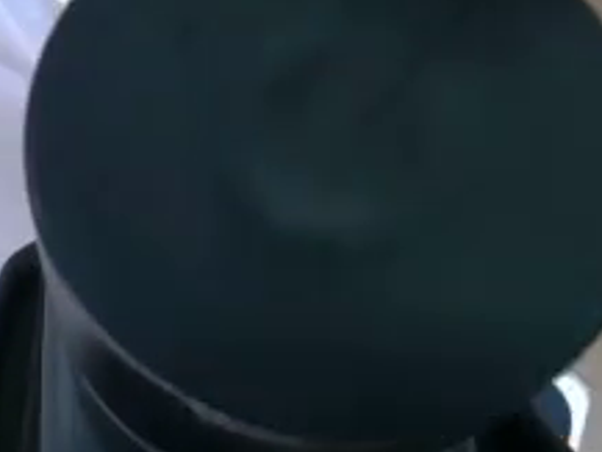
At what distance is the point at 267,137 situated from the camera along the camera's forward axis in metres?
0.054

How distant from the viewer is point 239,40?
56mm

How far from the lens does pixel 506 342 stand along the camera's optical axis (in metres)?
0.054

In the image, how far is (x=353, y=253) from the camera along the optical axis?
0.053 meters

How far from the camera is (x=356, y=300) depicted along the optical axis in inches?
2.05

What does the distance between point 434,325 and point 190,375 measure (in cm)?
1.4

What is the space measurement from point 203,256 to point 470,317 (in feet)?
0.051

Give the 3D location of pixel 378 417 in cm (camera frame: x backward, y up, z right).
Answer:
(-5.1, -1.1, 0.4)

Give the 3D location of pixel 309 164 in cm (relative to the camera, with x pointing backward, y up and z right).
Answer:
(-5.4, 0.4, 0.0)

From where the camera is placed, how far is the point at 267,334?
0.051m

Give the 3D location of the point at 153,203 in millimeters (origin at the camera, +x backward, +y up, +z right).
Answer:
(-52, 1, -9)

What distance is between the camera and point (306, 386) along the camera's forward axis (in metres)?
0.050

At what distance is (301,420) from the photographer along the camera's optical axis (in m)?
0.050

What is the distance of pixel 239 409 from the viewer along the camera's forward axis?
49 mm

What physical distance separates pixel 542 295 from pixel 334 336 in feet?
0.040
